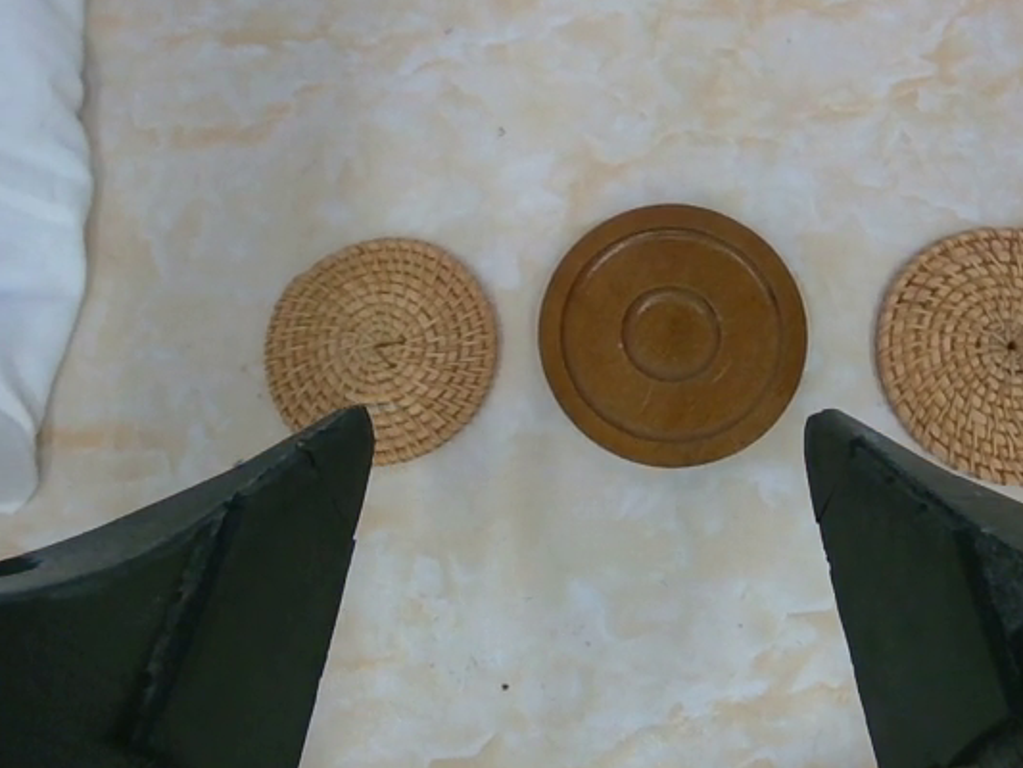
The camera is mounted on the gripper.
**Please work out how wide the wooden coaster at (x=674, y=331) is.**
Maybe 10.7 centimetres.

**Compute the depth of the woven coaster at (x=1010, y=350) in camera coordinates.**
The woven coaster at (x=1010, y=350) sits about 30.3 centimetres away.

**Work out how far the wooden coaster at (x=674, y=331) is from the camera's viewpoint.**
Maybe 31.0 centimetres.

